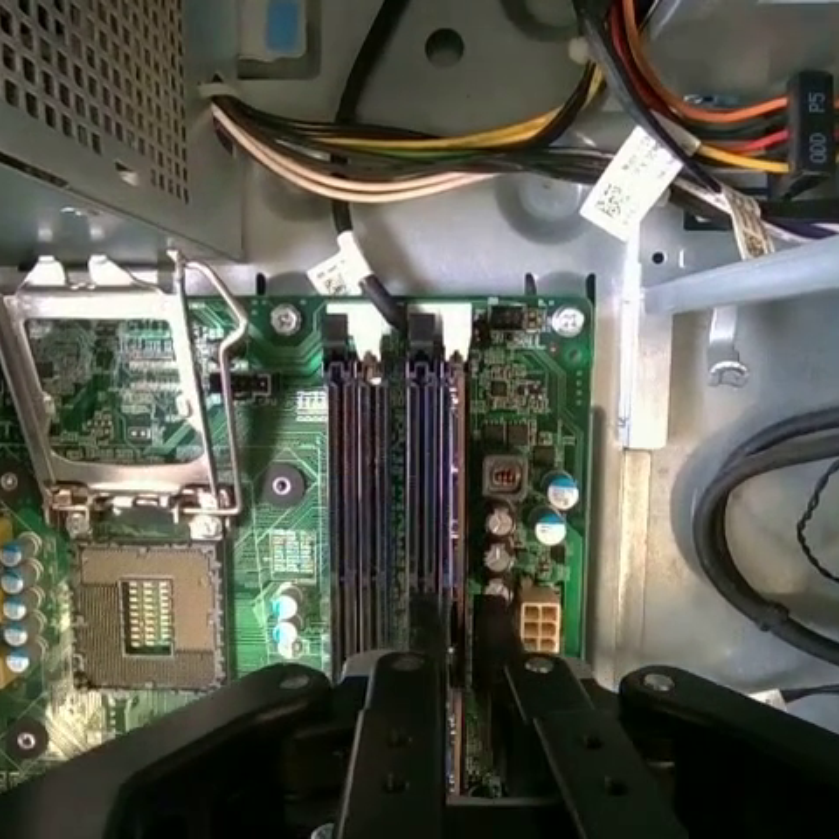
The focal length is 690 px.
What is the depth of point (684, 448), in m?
0.19
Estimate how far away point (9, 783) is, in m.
0.20
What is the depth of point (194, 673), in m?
0.19
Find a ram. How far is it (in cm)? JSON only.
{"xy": [457, 523], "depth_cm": 16.7}
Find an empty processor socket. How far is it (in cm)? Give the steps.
Pixel: (137, 614)
Edges: (76, 617), (217, 617)
Apparent span = 217 − 76 = 141 px
True span ≈ 3.9 cm
Distance from the camera = focal length × true span ÷ apparent span = 690 × 3.9 ÷ 141 = 19.1 cm
